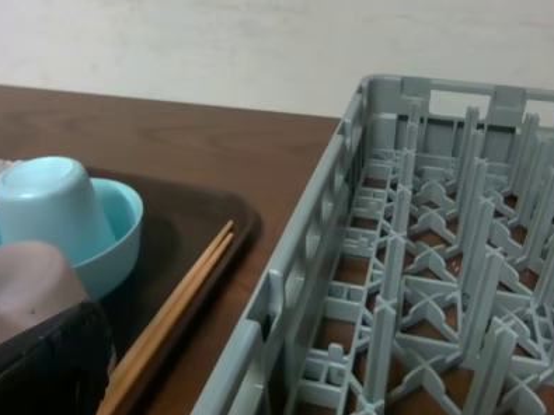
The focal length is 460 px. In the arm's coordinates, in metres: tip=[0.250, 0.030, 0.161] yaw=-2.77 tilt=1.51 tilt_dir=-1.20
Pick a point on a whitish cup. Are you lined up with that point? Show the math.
Whitish cup: pixel (0, 293)
Where the gripper would land if lowered vertically: below the picture
Error right in the picture ≈ -0.153 m
Error up in the picture ≈ 0.092 m
Picture right, in the arm's axes = (cos(yaw), sin(yaw)) = (cos(-2.77), sin(-2.77)) = (-0.932, -0.363)
Picture up, in the arm's axes = (-sin(yaw), cos(yaw)) = (0.363, -0.932)
Move = error right * picture right + error up * picture up = -0.153 * (-0.932, -0.363) + 0.092 * (0.363, -0.932) = (0.176, -0.030) m
Target = tip + move = (0.250, 0.030) + (0.176, -0.030) = (0.426, 0.000) m
Length of the move = sqrt(0.176^2 + (-0.030)^2) = 0.179 m
Lined up (within 0.02 m)? 0.179 >= 0.02, so no
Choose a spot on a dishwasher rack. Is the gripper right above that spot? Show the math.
Dishwasher rack: pixel (512, 202)
Where the gripper would land if lowered vertically: below the picture
Error right in the picture ≈ 0.183 m
Error up in the picture ≈ 0.313 m
Picture right, in the arm's axes = (cos(yaw), sin(yaw)) = (cos(-2.77), sin(-2.77)) = (-0.932, -0.363)
Picture up, in the arm's axes = (-sin(yaw), cos(yaw)) = (0.363, -0.932)
Move = error right * picture right + error up * picture up = 0.183 * (-0.932, -0.363) + 0.313 * (0.363, -0.932) = (-0.057, -0.358) m
Target = tip + move = (0.250, 0.030) + (-0.057, -0.358) = (0.193, -0.328) m
Length of the move = sqrt((-0.057)^2 + (-0.358)^2) = 0.363 m
Lined up (within 0.02 m)? 0.363 >= 0.02, so no
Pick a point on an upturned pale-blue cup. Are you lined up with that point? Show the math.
Upturned pale-blue cup: pixel (46, 202)
Where the gripper would land if lowered vertically: below the picture
Error right in the picture ≈ -0.176 m
Error up in the picture ≈ 0.175 m
Picture right, in the arm's axes = (cos(yaw), sin(yaw)) = (cos(-2.77), sin(-2.77)) = (-0.932, -0.363)
Picture up, in the arm's axes = (-sin(yaw), cos(yaw)) = (0.363, -0.932)
Move = error right * picture right + error up * picture up = -0.176 * (-0.932, -0.363) + 0.175 * (0.363, -0.932) = (0.228, -0.099) m
Target = tip + move = (0.250, 0.030) + (0.228, -0.099) = (0.478, -0.069) m
Length of the move = sqrt(0.228^2 + (-0.099)^2) = 0.249 m
Lined up (within 0.02 m)? 0.249 >= 0.02, so no
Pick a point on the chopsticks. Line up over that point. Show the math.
Chopsticks: pixel (183, 300)
Where the gripper would land if lowered vertically: below the picture
Error right in the picture ≈ -0.096 m
Error up in the picture ≈ 0.162 m
Picture right, in the arm's axes = (cos(yaw), sin(yaw)) = (cos(-2.77), sin(-2.77)) = (-0.932, -0.363)
Picture up, in the arm's axes = (-sin(yaw), cos(yaw)) = (0.363, -0.932)
Move = error right * picture right + error up * picture up = -0.096 * (-0.932, -0.363) + 0.162 * (0.363, -0.932) = (0.148, -0.116) m
Target = tip + move = (0.250, 0.030) + (0.148, -0.116) = (0.398, -0.086) m
Length of the move = sqrt(0.148^2 + (-0.116)^2) = 0.188 m
Lined up already (within 0.02 m)? 0.188 >= 0.02, so no
